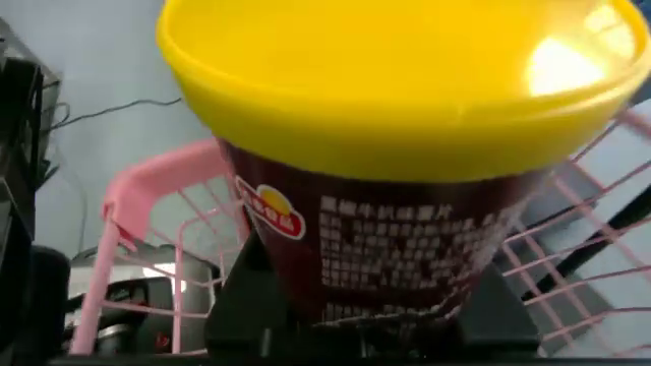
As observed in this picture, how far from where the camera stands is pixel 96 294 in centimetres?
17.7

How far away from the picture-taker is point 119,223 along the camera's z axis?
0.203 m

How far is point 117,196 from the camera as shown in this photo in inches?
8.14

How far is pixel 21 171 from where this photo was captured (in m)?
0.435

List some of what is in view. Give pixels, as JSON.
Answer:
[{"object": "chip can", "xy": [388, 244]}]
